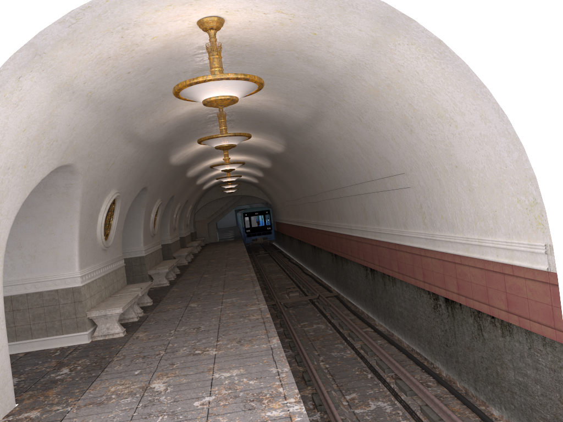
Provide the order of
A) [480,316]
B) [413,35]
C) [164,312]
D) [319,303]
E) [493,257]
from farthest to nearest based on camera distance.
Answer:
[319,303] → [164,312] → [480,316] → [493,257] → [413,35]

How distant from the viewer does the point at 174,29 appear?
5.38 m

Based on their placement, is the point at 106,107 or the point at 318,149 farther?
the point at 318,149

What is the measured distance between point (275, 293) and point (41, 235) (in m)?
9.24

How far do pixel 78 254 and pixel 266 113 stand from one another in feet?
15.1

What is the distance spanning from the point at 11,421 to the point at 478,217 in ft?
18.4

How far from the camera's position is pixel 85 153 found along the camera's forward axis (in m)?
7.17

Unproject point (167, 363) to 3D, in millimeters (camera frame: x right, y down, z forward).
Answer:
(-1513, 2033, 6496)

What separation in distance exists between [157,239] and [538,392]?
44.9 feet

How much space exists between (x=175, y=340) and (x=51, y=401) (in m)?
2.31

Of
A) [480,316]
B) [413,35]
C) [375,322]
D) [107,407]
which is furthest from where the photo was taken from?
[375,322]

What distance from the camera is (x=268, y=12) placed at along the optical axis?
5.19 m

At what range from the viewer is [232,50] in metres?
6.39

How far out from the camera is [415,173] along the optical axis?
23.4 feet

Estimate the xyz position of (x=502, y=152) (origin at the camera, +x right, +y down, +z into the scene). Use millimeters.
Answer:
(2194, -581, 4834)

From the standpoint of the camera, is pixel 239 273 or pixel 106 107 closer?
pixel 106 107

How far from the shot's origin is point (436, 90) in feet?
17.0

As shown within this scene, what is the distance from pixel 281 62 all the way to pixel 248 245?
1136 inches

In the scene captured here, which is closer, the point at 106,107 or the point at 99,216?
the point at 106,107

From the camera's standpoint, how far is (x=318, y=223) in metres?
16.8

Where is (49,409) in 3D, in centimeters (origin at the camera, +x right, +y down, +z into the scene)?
(-254, 217, 533)

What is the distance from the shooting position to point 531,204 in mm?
4682

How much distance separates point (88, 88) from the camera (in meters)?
5.66
